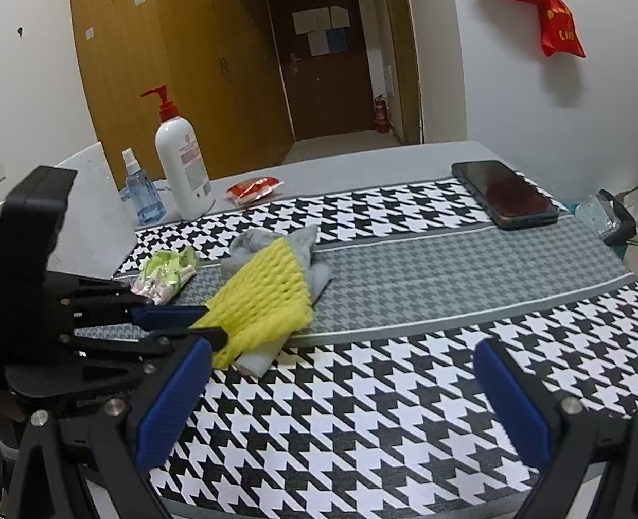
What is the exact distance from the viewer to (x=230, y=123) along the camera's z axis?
190.1cm

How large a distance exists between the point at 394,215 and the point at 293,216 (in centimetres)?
12.0

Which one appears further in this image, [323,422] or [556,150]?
[556,150]

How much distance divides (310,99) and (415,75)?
157.8cm

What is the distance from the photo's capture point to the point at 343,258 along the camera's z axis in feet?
0.933

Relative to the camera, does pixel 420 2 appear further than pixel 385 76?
No

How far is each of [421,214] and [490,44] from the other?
1.152 metres

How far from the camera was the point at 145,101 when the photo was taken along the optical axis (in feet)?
4.102

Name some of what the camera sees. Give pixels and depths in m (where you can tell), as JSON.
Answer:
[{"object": "dark phone", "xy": [506, 194], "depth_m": 0.297}, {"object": "white pump bottle", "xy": [182, 166], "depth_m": 0.390}, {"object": "small blue spray bottle", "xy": [138, 191], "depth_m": 0.444}, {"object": "red packet", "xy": [254, 189], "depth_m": 0.417}, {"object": "net", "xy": [264, 299]}]

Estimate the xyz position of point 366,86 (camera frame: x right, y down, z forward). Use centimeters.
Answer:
(53.7, -206.4, 334.4)

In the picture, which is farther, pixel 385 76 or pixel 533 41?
pixel 385 76

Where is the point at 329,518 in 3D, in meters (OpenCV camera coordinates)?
(0.002, 0.124, 0.113)

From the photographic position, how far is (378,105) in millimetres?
3343

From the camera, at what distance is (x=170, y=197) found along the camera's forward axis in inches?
22.01

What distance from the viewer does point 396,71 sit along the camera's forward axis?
2.342m

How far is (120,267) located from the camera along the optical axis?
0.365m

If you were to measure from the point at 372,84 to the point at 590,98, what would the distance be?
2820 millimetres

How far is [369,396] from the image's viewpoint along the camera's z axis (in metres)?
0.169
